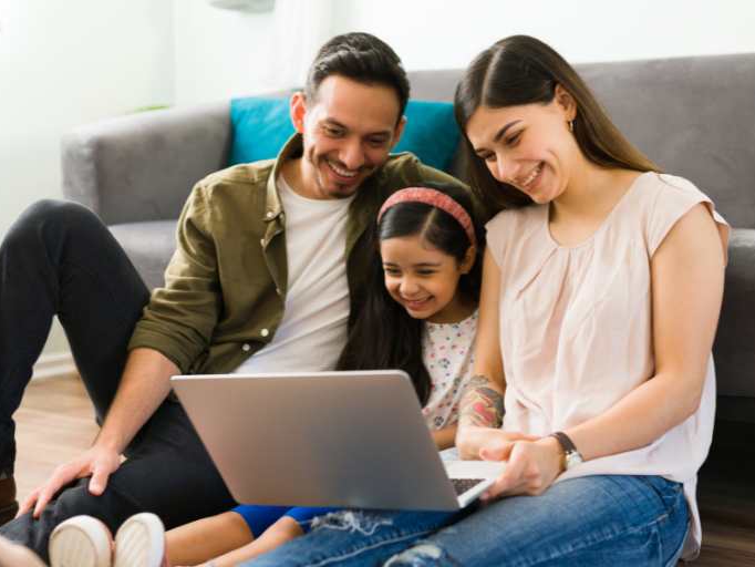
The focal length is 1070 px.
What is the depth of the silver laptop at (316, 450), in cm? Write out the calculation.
Endpoints: (209, 458), (503, 464)
Physical span ≈ 29.1 cm
Apparent span = √((503 − 209)² + (464 − 458)²) = 294 px
Distance from the camera = focal length × physical span / apparent span = 1070 × 29.1 / 294 = 105.9 cm
